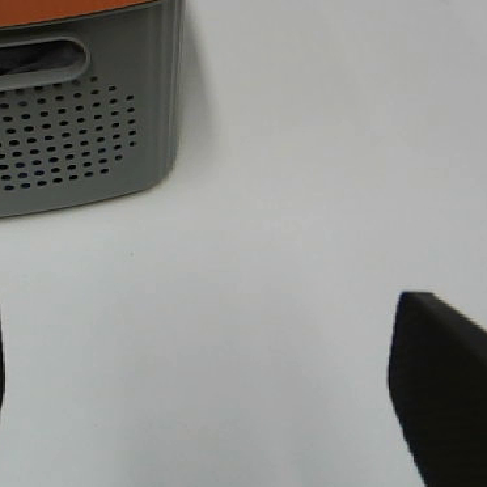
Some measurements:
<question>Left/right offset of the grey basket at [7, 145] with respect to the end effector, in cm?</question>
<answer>Just about 10.8 centimeters to the left.</answer>
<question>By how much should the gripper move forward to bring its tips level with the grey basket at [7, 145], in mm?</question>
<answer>Looks like 267 millimeters.</answer>
